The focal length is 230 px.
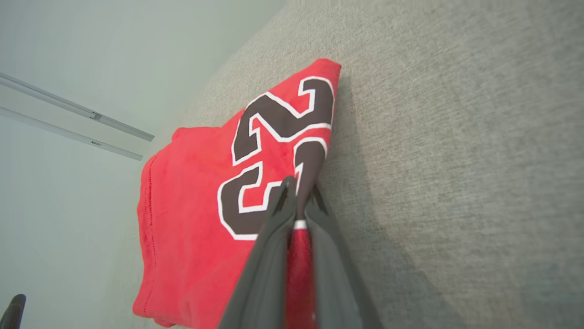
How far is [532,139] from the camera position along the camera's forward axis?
0.274 ft

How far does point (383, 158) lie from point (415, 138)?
0.060ft

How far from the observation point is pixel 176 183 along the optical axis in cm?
19.6

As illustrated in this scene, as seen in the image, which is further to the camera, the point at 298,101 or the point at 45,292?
the point at 45,292

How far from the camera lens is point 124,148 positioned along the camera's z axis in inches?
41.27

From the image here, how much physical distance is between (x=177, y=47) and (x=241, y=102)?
1.970ft

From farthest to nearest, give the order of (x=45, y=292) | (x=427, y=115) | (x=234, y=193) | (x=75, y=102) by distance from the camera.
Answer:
(x=75, y=102)
(x=45, y=292)
(x=234, y=193)
(x=427, y=115)

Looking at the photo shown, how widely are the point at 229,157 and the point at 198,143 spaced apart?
5.4 centimetres

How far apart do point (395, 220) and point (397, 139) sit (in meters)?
0.04

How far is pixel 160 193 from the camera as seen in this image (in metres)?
0.21

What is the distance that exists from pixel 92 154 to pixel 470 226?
1.17 m

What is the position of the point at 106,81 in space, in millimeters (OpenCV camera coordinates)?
(-702, -311, 828)

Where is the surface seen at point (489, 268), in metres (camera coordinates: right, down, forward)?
(0.074, 0.039, 0.080)

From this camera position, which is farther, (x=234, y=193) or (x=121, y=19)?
(x=121, y=19)

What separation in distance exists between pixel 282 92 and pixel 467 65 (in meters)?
0.10

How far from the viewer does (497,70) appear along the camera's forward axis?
0.326 ft

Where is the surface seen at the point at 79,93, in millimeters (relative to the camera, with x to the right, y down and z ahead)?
(-862, -283, 876)

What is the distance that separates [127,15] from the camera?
0.61m

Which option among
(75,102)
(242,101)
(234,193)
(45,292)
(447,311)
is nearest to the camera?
(447,311)

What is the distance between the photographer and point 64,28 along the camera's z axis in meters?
0.64

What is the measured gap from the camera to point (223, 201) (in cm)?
14.2

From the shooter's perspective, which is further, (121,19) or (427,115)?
(121,19)

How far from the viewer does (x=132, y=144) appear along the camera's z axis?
3.570ft
